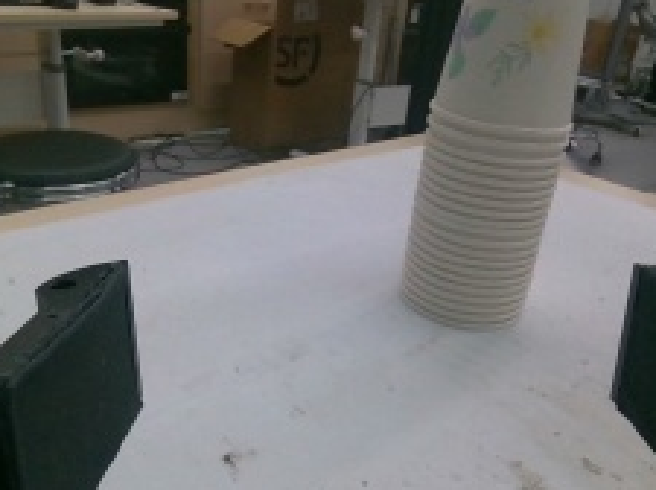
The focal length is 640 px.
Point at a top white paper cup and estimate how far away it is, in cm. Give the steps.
Position in the image: (514, 45)
Edges: (459, 18), (583, 40)
Span in the image = √((583 - 459)² + (40 - 18)²) = 126 px
Actual span ≈ 5.7 cm
Distance from the camera = focal length · actual span / span in the image = 640 · 5.7 / 126 = 29.0 cm
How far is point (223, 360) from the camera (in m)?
0.298
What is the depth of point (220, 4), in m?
2.713
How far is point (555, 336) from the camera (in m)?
0.346
